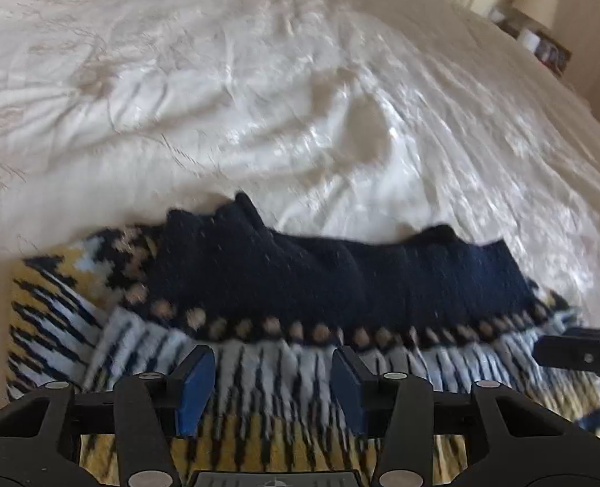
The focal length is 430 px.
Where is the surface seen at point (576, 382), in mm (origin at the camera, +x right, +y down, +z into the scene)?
(232, 112, 285)

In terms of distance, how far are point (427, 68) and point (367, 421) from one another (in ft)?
2.48

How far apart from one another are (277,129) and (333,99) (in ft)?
0.38

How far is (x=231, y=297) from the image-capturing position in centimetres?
23.7

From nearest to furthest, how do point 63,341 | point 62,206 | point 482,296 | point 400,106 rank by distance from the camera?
point 63,341
point 62,206
point 482,296
point 400,106

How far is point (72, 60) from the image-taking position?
365 mm

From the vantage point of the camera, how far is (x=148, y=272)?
0.23 meters

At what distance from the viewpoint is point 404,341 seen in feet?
0.87

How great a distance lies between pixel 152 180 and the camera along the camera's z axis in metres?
0.29

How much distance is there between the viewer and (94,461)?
154 millimetres

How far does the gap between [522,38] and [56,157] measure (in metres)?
1.80

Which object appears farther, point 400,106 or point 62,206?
point 400,106

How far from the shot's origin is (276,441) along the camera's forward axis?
193 millimetres

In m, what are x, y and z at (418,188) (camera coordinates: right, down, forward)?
(0.116, -0.054, 0.402)

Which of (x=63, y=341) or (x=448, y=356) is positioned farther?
(x=448, y=356)

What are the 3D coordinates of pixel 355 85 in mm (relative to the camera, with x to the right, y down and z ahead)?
(71, -200, 507)

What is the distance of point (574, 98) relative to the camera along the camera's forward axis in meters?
0.97

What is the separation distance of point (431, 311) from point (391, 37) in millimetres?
667

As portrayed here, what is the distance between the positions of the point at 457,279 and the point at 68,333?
0.28 meters

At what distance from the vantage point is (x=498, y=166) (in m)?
0.53

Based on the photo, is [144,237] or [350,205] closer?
[144,237]

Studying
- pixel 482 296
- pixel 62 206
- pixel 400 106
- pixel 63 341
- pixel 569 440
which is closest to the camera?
pixel 569 440

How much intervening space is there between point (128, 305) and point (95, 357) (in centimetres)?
3.4
